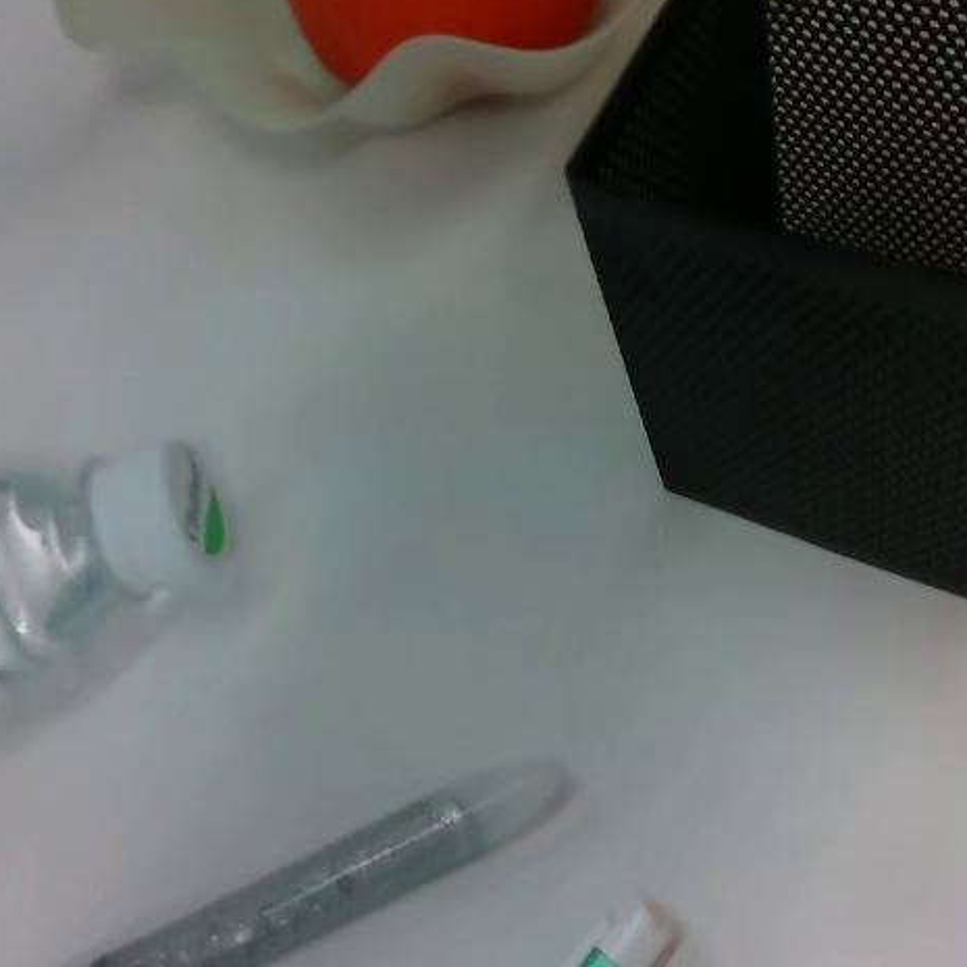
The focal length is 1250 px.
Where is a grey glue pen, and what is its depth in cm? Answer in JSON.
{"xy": [335, 886], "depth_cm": 24.8}
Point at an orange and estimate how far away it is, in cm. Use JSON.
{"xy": [441, 5], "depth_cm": 31.0}
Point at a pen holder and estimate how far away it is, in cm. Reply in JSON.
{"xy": [874, 364], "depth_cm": 19.3}
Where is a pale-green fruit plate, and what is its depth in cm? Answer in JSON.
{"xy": [358, 98], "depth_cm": 30.0}
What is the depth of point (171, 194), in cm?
35.9
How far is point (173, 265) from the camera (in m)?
0.346
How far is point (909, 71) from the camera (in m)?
0.231
